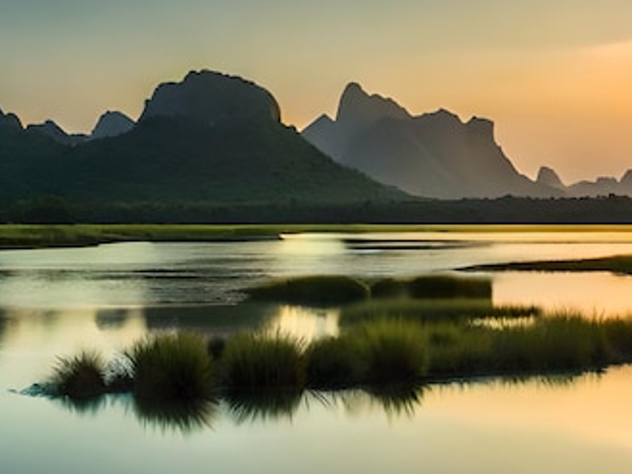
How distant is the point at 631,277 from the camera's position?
5917 cm

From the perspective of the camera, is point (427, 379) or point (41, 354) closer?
point (427, 379)

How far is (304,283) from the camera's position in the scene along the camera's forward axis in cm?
4432

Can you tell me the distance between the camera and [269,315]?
3708cm

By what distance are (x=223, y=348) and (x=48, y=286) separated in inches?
1188

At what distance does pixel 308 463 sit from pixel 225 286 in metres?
35.9

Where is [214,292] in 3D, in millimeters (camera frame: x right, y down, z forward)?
(-4433, 2446, 48064)

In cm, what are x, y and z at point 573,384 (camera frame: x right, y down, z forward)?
(543, 313, 2244)

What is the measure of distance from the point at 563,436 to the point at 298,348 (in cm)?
730

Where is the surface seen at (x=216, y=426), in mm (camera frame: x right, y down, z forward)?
(-1661, 3189, 18373)

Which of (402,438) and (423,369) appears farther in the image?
(423,369)

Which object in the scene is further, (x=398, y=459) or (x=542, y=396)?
(x=542, y=396)

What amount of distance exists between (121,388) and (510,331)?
9.96m

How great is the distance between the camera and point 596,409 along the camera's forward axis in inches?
766

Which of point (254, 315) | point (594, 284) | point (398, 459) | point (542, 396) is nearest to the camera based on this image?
point (398, 459)

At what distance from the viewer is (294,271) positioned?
2493 inches

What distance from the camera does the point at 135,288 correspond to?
165 feet

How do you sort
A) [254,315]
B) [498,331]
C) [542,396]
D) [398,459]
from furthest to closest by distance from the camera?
1. [254,315]
2. [498,331]
3. [542,396]
4. [398,459]

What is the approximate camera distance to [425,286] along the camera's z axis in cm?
4469

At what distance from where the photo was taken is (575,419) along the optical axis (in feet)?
61.1

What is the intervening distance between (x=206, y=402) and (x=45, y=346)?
11.0 m

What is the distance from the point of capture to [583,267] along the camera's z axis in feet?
218

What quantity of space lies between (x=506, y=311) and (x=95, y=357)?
16022 millimetres
